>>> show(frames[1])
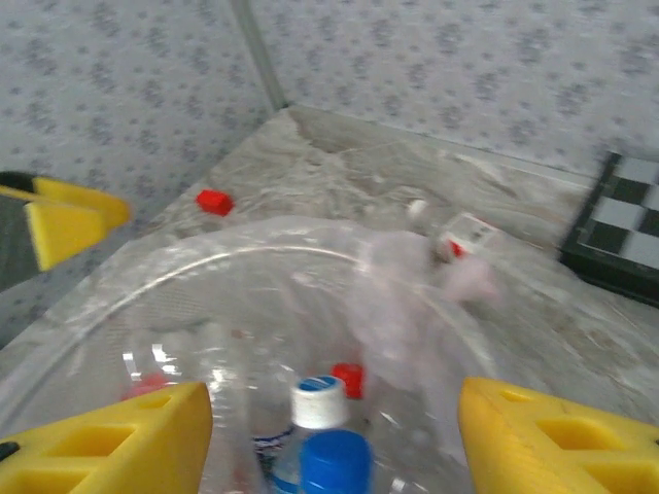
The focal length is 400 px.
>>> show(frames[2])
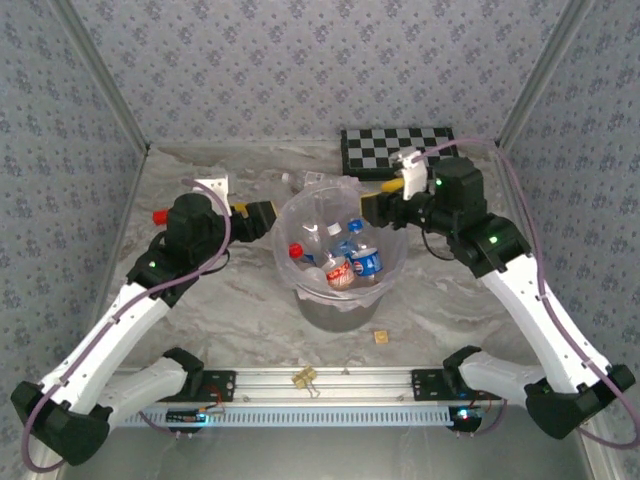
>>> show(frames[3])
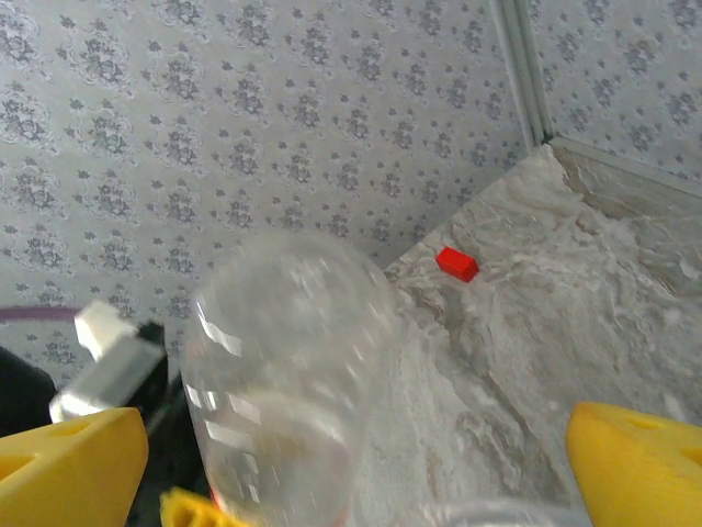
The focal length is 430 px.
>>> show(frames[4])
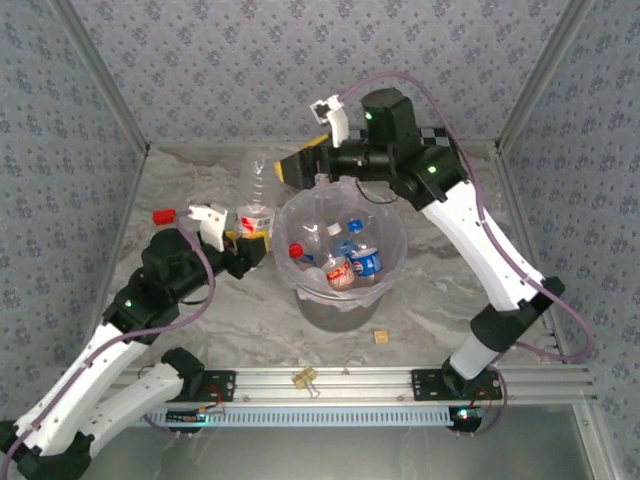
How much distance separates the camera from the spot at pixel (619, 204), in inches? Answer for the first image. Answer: 18.4
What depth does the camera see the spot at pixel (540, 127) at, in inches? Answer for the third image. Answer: 31.3
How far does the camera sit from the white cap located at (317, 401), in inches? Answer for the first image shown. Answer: 8.8
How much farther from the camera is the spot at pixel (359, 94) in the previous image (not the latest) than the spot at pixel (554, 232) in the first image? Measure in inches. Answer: 5.2
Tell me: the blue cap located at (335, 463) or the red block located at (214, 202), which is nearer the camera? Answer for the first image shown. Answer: blue cap
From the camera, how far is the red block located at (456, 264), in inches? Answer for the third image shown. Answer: 25.7
